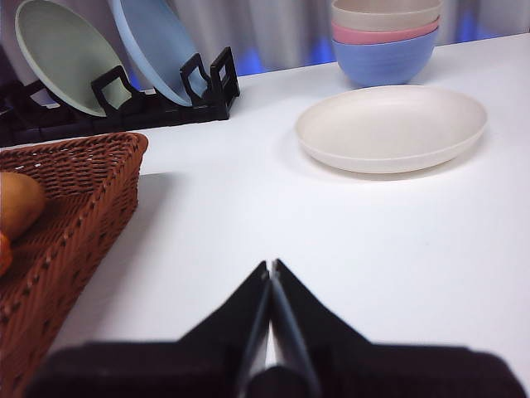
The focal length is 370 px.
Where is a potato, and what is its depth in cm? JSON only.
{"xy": [16, 203], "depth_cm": 32.3}
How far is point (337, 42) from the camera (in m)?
0.533
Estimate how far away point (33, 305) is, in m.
0.213
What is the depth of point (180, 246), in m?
0.327
